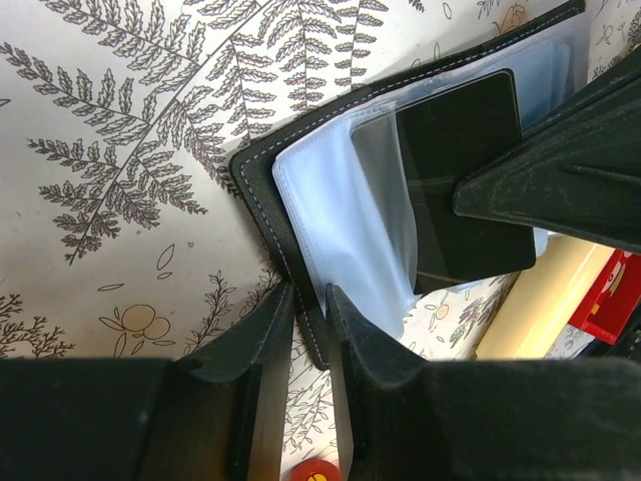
i need the depth for pixel [509, 431]
Reply in plain English.
=> Pixel [509, 431] appears at a camera distance of 3.0 cm.
What depth would a depth sensor at the camera report for pixel [22, 229]? Reply in plain English.
=> The z-distance from the camera to pixel [22, 229] is 10.1 cm.
How far does the camera sit from pixel [625, 216]? Reply in plain English.
=> Pixel [625, 216] lies at roughly 13.1 cm from the camera.
What's the depth to pixel [232, 315]? Reply in plain English.
=> The distance from the camera to pixel [232, 315] is 14.3 cm.
Quick one: depth of pixel [480, 33]? Reply in plain English.
=> The depth of pixel [480, 33] is 15.4 cm.
